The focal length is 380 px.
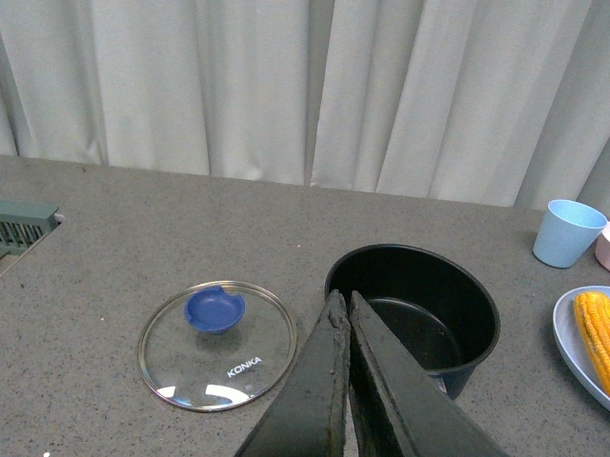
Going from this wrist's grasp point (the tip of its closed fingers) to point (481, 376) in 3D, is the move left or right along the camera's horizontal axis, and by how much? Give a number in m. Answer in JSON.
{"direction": "right", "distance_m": 0.178}

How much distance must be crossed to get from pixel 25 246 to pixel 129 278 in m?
0.28

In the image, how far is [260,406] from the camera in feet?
1.18

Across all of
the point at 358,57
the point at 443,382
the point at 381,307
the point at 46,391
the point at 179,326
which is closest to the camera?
the point at 443,382

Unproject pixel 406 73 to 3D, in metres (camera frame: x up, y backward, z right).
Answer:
(0.248, -0.582, 0.157)

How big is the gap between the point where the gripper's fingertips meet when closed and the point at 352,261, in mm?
323

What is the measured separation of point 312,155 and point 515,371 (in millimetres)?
465

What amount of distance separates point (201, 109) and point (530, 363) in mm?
614

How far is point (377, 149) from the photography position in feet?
2.23

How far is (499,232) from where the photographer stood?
638mm

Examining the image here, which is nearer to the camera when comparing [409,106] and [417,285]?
[417,285]

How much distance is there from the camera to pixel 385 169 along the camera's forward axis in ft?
2.25

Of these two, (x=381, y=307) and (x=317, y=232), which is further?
(x=317, y=232)

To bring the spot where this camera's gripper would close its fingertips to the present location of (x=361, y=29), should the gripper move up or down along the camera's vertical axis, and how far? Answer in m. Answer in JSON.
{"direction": "up", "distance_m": 0.319}

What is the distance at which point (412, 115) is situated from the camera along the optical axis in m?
0.62

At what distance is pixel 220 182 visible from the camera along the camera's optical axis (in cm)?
71.4

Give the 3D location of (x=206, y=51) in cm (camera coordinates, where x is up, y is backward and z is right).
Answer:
(29.8, -61.6, -16.0)

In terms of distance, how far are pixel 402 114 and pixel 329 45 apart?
16.0cm

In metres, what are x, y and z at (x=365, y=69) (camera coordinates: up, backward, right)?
(0.258, -0.590, 0.095)

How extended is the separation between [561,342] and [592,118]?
0.42 m

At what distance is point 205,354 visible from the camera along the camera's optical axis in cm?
39.9

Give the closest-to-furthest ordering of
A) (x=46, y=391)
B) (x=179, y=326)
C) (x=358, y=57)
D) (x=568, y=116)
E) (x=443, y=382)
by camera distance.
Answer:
(x=443, y=382), (x=46, y=391), (x=179, y=326), (x=358, y=57), (x=568, y=116)

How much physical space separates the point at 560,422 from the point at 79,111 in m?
0.84

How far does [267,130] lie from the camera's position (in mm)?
665

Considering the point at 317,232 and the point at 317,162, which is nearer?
the point at 317,232

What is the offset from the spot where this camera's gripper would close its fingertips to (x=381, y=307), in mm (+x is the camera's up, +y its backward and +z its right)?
(-71, -361, 83)

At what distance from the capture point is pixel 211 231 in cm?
58.4
